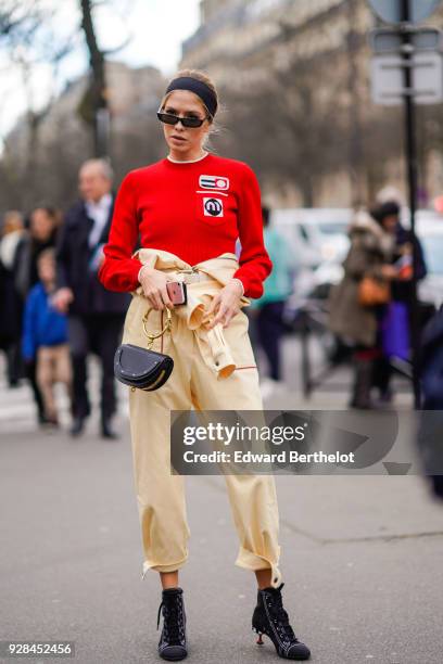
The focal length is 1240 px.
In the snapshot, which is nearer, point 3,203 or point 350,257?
point 350,257

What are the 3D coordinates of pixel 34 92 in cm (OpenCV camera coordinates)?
(-411, -525, 2720)

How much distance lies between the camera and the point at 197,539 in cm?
595

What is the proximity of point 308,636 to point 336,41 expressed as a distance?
4158 centimetres

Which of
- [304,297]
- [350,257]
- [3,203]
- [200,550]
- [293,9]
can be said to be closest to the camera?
[200,550]

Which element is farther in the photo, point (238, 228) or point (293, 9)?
point (293, 9)

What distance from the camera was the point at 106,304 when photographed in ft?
29.7

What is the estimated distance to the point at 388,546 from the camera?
18.8 ft

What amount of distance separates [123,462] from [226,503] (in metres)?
1.64

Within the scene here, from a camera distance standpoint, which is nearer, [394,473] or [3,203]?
[394,473]

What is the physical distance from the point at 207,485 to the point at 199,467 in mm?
3193

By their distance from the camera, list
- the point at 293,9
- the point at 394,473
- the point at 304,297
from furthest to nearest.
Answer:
1. the point at 293,9
2. the point at 304,297
3. the point at 394,473

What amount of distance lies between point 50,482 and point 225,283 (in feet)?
12.5

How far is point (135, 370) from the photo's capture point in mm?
4059

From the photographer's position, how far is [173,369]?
4.18 metres

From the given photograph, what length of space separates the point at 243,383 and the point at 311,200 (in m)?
41.7

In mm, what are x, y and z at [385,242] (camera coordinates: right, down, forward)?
(1409, -767, 10625)

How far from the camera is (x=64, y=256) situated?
930 centimetres

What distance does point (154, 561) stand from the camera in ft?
13.9

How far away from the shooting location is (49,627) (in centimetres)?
458

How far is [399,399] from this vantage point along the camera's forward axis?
1161 centimetres

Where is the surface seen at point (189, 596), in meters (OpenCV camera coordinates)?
(-0.13, 1.07, 5.02)

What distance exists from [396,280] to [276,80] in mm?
34447
